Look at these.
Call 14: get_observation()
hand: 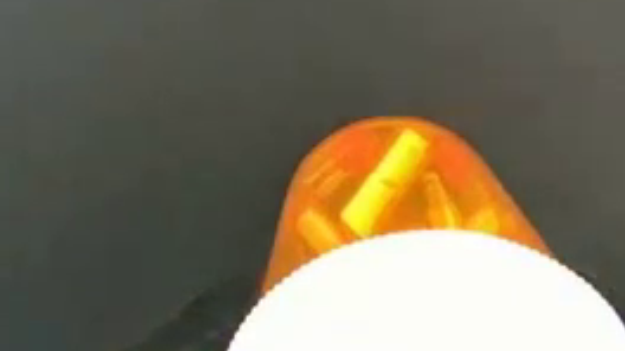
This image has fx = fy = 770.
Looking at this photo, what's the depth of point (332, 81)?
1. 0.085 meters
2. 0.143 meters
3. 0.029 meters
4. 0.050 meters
2
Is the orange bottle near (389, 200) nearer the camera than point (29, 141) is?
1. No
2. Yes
2
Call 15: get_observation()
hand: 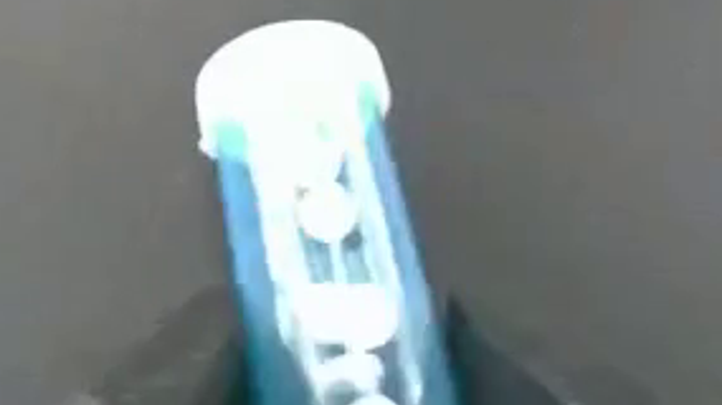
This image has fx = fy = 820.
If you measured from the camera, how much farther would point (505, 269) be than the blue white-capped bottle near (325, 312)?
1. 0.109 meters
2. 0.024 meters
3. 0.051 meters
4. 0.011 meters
2
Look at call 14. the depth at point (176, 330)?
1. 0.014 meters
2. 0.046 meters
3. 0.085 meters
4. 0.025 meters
3
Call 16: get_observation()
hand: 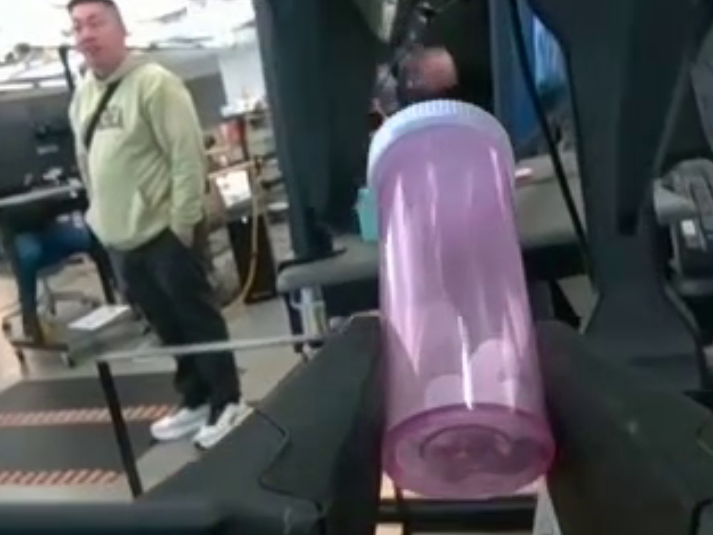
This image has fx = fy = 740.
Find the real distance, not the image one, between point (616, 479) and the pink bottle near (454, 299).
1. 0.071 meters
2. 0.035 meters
2
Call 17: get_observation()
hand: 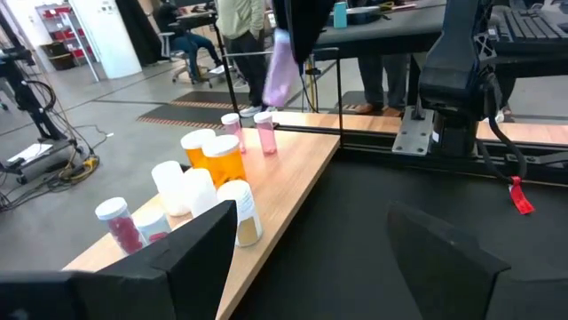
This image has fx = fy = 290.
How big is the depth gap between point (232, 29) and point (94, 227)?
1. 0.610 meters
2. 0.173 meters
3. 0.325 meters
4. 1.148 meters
1
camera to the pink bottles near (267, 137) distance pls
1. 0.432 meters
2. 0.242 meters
1
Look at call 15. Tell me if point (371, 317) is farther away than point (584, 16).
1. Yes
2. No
2
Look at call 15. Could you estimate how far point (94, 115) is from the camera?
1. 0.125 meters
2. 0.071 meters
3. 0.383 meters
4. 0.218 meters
1
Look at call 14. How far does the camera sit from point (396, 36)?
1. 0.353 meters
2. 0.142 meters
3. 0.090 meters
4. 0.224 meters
2
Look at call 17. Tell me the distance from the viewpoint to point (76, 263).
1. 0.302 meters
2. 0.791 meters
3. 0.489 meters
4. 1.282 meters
1
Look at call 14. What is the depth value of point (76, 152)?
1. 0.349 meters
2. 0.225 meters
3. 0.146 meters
3
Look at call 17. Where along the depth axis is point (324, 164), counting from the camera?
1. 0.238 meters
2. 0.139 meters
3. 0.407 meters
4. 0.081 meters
3
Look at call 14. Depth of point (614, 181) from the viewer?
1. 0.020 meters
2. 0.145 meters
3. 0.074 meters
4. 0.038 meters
2
